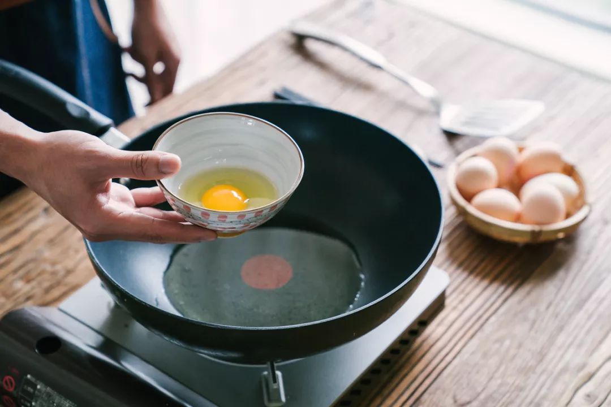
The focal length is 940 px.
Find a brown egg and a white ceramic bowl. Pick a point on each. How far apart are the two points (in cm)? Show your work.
Brown egg: at (558, 183), depth ≈ 89.2 cm
White ceramic bowl: at (231, 152), depth ≈ 79.5 cm
Offset in the image plane ≈ 30.3 cm
Depth offset = 89.2 - 79.5 = 9.7 cm
Straight-line distance = √(offset in the image plane² + depth offset²) = √(30.3² + 9.7²) = 31.8 cm
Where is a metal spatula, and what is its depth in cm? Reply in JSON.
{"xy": [447, 112], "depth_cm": 103.0}
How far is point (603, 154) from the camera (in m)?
0.996
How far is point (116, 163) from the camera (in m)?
0.686
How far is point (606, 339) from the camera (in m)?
0.821
